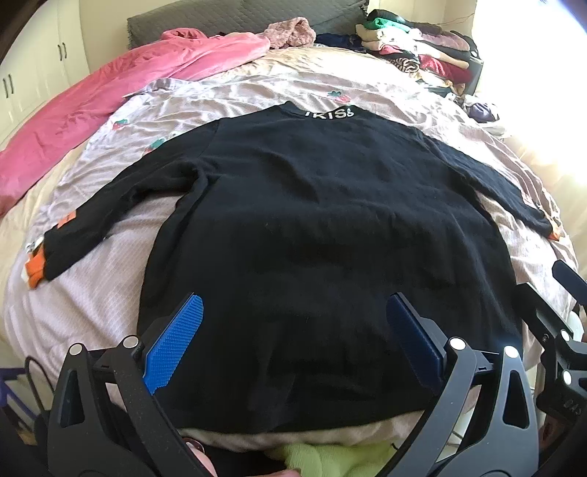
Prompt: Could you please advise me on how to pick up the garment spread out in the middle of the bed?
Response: Gently pinch the fabric at both shoulders and lift slowly so that it hangs freely without dragging.

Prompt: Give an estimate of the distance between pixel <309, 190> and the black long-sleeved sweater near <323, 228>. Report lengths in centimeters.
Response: 6 centimeters.

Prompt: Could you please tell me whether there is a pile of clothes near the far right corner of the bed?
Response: Yes, there is.

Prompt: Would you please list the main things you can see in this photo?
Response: I can see a bed with a patterned sheet, a dark long-sleeved garment, a pink cloth, a pile of clothes, a grey headboard, white cabinet doors and black gripper parts.

